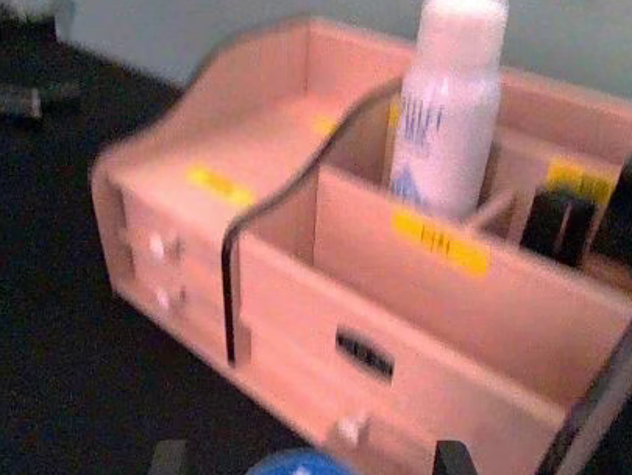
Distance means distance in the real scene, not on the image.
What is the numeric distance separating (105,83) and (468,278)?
1.831ft

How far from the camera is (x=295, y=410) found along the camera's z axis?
0.312m

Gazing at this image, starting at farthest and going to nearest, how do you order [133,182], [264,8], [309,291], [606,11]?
1. [264,8]
2. [606,11]
3. [133,182]
4. [309,291]

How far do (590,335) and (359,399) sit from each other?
9.9cm

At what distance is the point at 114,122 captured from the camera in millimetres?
614

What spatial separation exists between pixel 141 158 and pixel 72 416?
0.498 feet

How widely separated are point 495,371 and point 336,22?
350 mm

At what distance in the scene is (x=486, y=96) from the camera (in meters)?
0.271

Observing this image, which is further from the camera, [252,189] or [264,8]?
[264,8]

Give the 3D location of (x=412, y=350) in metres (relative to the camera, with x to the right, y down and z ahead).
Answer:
(0.037, 0.044, 0.239)

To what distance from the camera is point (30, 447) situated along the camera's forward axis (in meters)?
0.293

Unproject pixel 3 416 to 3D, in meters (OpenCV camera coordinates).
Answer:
(-0.164, 0.094, 0.308)

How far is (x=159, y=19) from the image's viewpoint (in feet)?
2.245

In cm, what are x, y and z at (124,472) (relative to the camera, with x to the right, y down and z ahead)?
(-9.2, 11.2, 28.3)

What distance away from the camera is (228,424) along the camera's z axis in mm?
309

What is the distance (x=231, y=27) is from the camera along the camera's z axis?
2.017 feet

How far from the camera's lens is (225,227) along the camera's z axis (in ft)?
1.020

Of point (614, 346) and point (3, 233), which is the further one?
point (3, 233)

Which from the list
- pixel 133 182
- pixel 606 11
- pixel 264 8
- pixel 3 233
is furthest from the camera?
pixel 264 8

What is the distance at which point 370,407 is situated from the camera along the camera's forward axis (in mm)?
270

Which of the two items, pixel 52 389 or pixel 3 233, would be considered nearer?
pixel 52 389

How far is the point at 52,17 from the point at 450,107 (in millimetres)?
294

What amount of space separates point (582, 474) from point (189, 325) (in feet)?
0.727
